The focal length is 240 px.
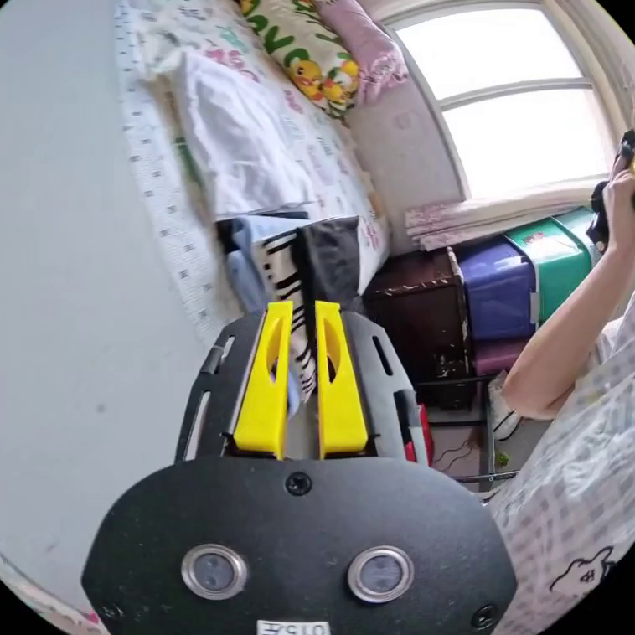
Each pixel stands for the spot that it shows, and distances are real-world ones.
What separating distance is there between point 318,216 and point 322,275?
0.363 metres

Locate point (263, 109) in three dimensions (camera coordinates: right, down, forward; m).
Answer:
(-0.140, -0.560, 0.468)

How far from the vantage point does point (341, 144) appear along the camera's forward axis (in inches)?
46.24

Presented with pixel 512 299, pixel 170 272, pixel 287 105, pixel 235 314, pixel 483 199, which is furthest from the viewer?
pixel 483 199

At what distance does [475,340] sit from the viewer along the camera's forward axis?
119.8cm

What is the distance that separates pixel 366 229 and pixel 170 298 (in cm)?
110.2

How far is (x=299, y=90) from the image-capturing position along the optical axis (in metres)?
0.843

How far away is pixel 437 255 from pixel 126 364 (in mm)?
1572

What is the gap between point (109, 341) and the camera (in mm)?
221

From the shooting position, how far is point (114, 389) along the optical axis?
0.217 m

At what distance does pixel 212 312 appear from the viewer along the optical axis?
0.363 m

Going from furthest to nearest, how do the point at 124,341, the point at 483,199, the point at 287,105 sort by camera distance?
the point at 483,199 > the point at 287,105 > the point at 124,341

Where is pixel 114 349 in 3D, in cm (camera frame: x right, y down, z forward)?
(-25.3, 4.6, 22.5)

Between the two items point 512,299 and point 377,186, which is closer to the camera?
point 512,299

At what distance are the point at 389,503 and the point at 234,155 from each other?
543mm

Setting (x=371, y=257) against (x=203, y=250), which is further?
(x=371, y=257)

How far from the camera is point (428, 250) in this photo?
144.5cm

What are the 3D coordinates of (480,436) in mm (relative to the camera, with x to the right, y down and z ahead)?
(1034, 768, 1183)

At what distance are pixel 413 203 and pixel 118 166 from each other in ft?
5.755

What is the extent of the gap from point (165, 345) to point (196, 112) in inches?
17.97

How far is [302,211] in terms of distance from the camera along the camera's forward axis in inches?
23.37

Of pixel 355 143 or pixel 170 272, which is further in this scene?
pixel 355 143

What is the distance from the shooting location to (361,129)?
1.356 metres
